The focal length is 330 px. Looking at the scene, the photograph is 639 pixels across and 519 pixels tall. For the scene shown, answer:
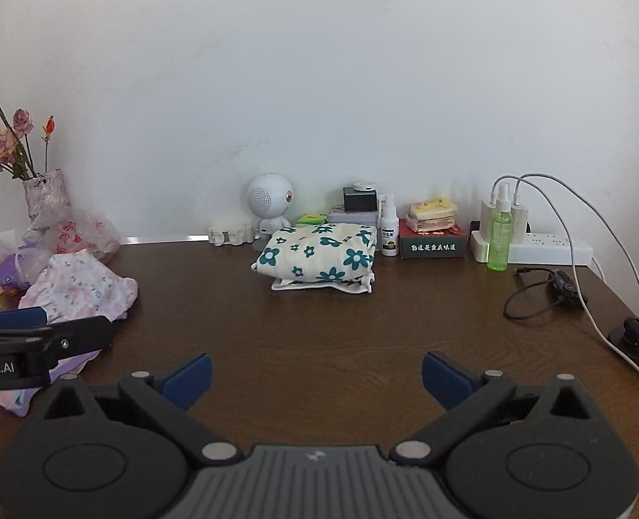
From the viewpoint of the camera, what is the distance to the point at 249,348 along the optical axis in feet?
1.073

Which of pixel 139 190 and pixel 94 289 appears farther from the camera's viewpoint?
pixel 139 190

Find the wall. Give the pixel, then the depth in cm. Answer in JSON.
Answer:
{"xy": [318, 85], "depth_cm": 52.2}

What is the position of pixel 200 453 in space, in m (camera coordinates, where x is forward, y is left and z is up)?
(0.053, 0.023, -0.037)

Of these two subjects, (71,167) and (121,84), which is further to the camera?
(71,167)

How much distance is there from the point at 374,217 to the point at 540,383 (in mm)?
356

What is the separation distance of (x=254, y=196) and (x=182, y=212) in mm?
225

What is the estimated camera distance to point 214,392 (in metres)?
0.268

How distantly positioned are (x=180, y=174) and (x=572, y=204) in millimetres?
793

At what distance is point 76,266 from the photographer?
1.084ft

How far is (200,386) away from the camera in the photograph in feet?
0.351

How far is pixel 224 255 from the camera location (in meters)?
0.589

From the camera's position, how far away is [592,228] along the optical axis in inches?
19.27

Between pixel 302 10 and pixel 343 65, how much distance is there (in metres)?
0.136

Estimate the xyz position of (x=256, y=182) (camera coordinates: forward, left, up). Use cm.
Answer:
(55.8, 10.9, 13.5)

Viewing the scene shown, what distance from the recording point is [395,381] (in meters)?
0.266

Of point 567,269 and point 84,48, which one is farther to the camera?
point 84,48

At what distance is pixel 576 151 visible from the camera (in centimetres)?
45.2
